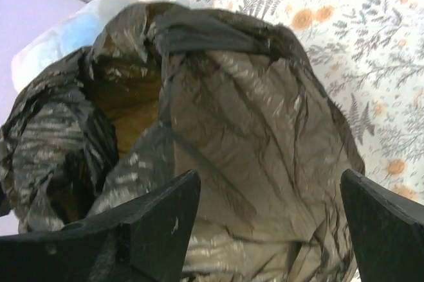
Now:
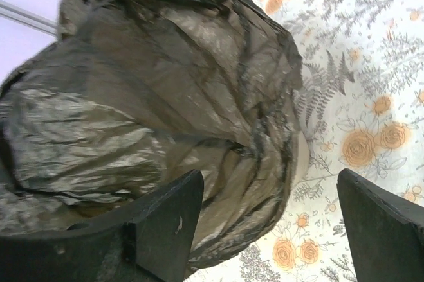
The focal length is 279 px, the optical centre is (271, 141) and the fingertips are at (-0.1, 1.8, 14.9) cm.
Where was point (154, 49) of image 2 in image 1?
[220, 118]
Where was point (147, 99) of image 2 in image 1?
[220, 186]
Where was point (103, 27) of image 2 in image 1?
[182, 105]
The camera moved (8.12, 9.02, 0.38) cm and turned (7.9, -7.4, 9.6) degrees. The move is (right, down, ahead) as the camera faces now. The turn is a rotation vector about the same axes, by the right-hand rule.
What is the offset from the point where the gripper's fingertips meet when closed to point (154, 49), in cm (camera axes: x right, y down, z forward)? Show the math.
Same point in image 1: (220, 118)
Lens distortion: small
Without the rotation = (220, 118) rotated by (-7.9, 7.4, -9.6) degrees = (257, 162)
Shift in y = 162 - 49 = 113 px
Pixels from centre = 162 - 141 = 21 px
Depth = (focal length × move down - pixels from centre × move ahead) / shift = (279 × 9.02 - 21 × 0.38) / 113 = (2516.58 - 7.98) / 113 = 2508.6 / 113 = 22.2 cm
Right of the camera = (x - centre x) × depth / focal length = (154 - 271) × 22.2 / 279 = -9.3 cm
Down from the camera = (y - centre y) × depth / focal length = (49 - 141) × 22.2 / 279 = -7.3 cm
Offset = (right, down, depth) - fingertips = (-9.3, -7.3, 22.2) - (-0.1, 1.8, 14.9) = (-9.2, -9.1, 7.3) cm
Between the fingers? no
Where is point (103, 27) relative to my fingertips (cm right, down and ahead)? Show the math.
Same point in image 1: (182, 105)
Lens distortion: small
Without the rotation = (182, 105) rotated by (-7.9, 7.4, -9.6) degrees = (219, 156)
Shift in y = 156 - 27 = 129 px
Pixels from centre = 156 - 141 = 15 px
Depth = (focal length × move down - pixels from centre × move ahead) / shift = (279 × 9.02 - 15 × 0.38) / 129 = (2516.58 - 5.7) / 129 = 2510.88 / 129 = 19.5 cm
Right of the camera ≈ -11.9 cm
Down from the camera ≈ -8.0 cm
Offset = (right, down, depth) - fingertips = (-11.9, -8.0, 19.5) - (-0.1, 1.8, 14.9) = (-11.8, -9.8, 4.6) cm
Between the fingers? no
